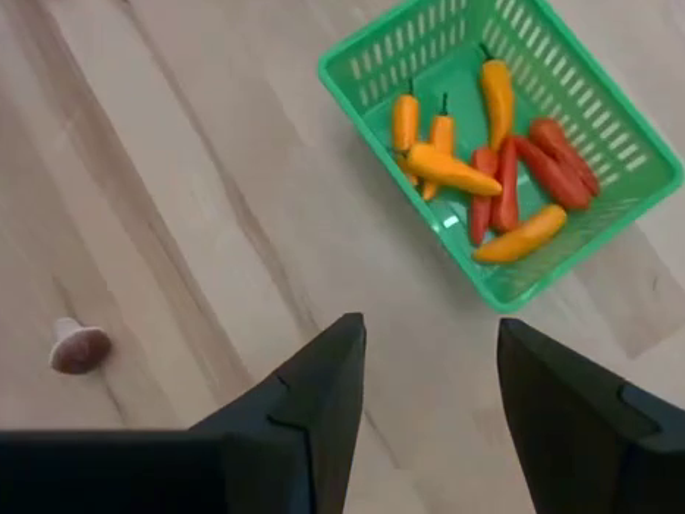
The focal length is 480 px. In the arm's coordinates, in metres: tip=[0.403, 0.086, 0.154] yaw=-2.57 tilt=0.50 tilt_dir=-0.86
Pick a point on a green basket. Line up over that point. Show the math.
Green basket: at (420, 44)
Spot straight below the gripper: (432, 323)
Error right in the picture ≈ -0.006 m
Error up in the picture ≈ 0.151 m
Picture right, in the arm's axes = (cos(yaw), sin(yaw)) = (cos(-2.57), sin(-2.57)) = (-0.841, -0.541)
Picture up, in the arm's axes = (-sin(yaw), cos(yaw)) = (0.541, -0.841)
Move = error right × picture right + error up × picture up = -0.006 × (-0.841, -0.541) + 0.151 × (0.541, -0.841) = (0.087, -0.124) m
Target = tip + move = (0.403, 0.086) + (0.087, -0.124) = (0.490, -0.038) m
Distance to move = √(0.087² + (-0.124)²) = 0.151 m
Already lined up (within 0.02 m)? 0.151 ≥ 0.02, so no
